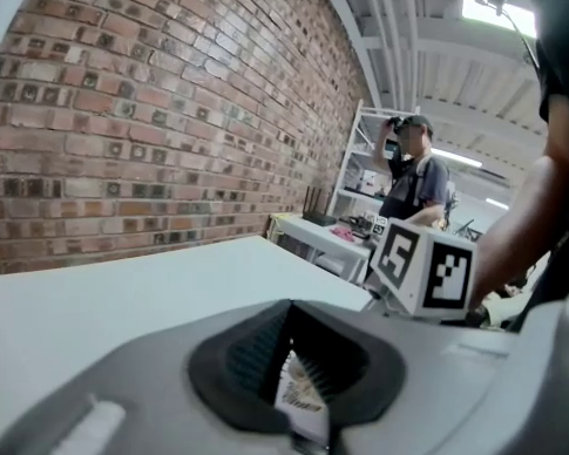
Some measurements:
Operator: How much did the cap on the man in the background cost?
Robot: Can't tell the price from the photo.
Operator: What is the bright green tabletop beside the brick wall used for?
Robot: The tabletop is white, not green.
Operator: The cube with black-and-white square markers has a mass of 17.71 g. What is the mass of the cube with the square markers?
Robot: 17.71 g
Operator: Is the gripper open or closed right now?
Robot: It looks closed or nearly closed, with its dark fingers meeting at the far end.
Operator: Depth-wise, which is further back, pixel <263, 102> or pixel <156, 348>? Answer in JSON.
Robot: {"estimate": "pixel <263, 102>"}
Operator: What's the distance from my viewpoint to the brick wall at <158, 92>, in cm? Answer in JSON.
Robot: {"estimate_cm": 38.5}
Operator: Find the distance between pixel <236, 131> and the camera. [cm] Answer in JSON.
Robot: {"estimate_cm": 67.8}
